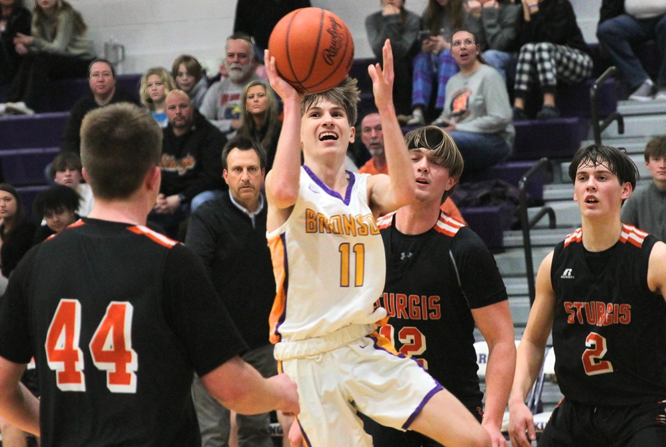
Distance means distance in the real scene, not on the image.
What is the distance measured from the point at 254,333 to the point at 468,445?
18.1 feet

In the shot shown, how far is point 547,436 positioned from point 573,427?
194 mm

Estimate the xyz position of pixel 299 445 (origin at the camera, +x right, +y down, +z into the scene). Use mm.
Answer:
(-136, 915, 7781)

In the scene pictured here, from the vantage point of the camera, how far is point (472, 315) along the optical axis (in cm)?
861

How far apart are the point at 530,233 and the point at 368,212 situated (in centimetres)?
874

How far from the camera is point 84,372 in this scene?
5262 millimetres

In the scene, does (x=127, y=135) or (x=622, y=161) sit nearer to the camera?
(x=127, y=135)

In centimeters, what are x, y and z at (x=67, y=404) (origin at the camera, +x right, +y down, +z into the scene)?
(-75, 51, 531)

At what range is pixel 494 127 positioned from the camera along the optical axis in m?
16.7

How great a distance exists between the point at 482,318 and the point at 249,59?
1014cm

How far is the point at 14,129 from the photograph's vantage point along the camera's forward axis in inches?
875

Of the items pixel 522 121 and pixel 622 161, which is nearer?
pixel 622 161

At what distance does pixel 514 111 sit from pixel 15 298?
13196mm

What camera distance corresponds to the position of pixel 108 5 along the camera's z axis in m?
25.0

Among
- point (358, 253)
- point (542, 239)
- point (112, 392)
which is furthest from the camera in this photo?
point (542, 239)

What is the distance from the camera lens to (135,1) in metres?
25.0

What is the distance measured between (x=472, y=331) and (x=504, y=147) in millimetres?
8376

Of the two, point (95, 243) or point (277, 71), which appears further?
point (277, 71)

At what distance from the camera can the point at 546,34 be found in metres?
18.1

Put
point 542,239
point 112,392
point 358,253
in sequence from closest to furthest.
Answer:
point 112,392 → point 358,253 → point 542,239

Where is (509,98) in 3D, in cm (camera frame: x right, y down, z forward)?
(177, -125, 1891)

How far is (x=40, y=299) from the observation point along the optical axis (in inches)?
212

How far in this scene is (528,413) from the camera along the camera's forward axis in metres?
8.37
